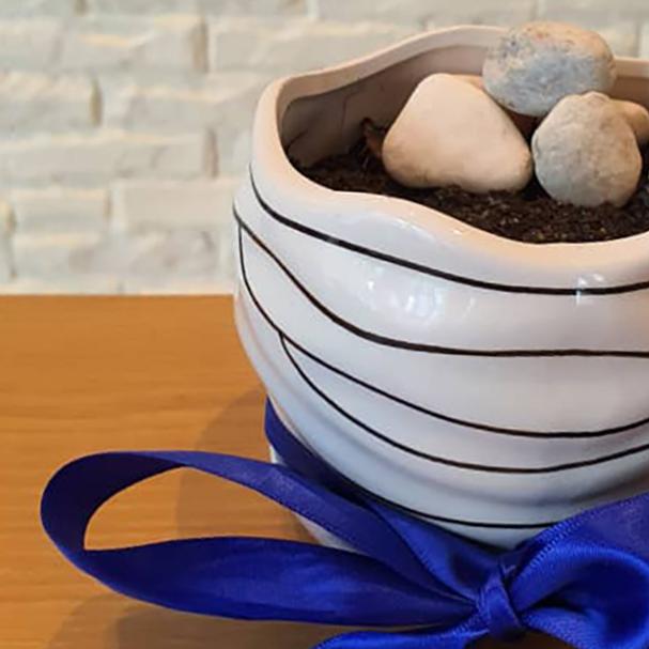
1. would the smooth rounded pebble at (456,140) be more than 50 millimeters across
Return JSON.
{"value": false}
2. How far does the camera sit from the smooth rounded pebble at (456,140), in mm? Return JSON.
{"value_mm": 506}
3. In the actual world, the white ceramic pot at (509,318) is how far from the smooth rounded pebble at (456,140), in mm? Return JSON.
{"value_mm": 90}
